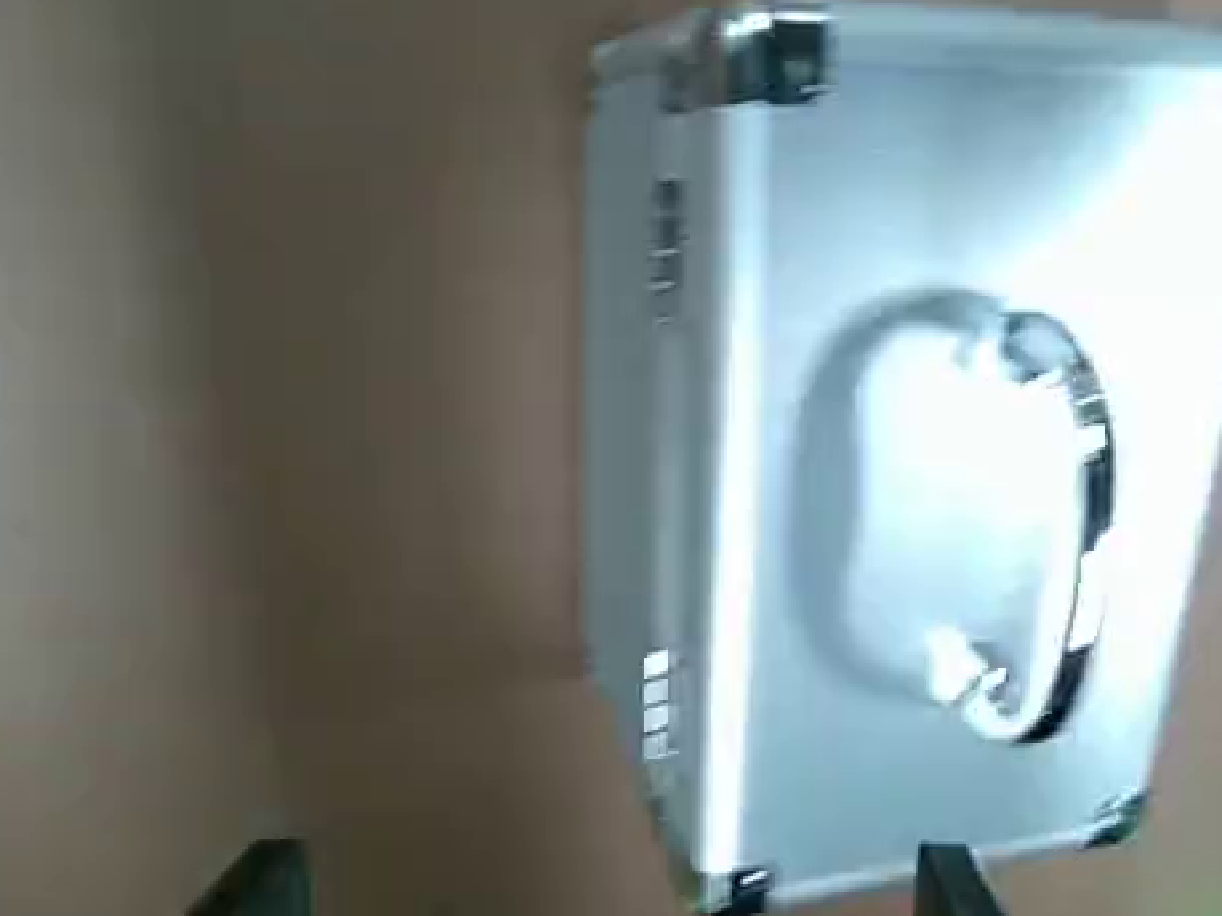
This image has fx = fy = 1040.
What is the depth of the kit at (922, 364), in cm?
28.3
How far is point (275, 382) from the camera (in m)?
0.362
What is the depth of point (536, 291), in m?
0.377
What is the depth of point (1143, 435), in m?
0.283
